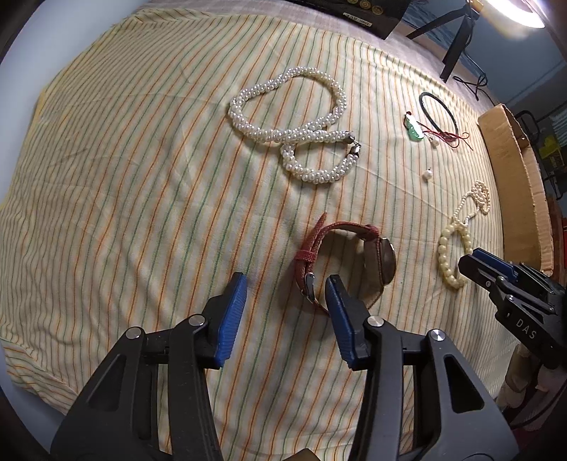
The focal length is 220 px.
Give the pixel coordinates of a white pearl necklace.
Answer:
(293, 120)

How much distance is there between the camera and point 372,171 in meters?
0.152

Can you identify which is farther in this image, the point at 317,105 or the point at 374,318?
the point at 317,105

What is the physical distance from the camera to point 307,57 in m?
0.168

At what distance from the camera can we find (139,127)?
0.402 feet

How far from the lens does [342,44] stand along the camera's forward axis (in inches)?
7.36

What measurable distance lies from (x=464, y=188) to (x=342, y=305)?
0.682ft

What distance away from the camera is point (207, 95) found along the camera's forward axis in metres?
0.137

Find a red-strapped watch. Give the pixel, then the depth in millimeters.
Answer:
(382,259), 117 millimeters

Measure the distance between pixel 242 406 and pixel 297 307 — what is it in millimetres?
79

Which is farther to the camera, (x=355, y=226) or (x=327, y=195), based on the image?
(x=327, y=195)

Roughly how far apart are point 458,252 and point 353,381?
0.148m

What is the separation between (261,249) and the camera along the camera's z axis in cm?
12.5

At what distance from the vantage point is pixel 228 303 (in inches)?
3.33

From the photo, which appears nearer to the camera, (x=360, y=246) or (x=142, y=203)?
(x=142, y=203)

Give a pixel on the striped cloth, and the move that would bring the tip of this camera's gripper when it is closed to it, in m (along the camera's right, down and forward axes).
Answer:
(141, 177), offset (-0.092, -0.064, -0.013)

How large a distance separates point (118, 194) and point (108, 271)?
50 mm

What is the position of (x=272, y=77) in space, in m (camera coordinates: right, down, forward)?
(-0.009, -0.122, 0.153)

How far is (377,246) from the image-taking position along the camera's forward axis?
4.69 inches

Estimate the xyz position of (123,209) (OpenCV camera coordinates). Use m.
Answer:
(-0.102, -0.009, 0.112)
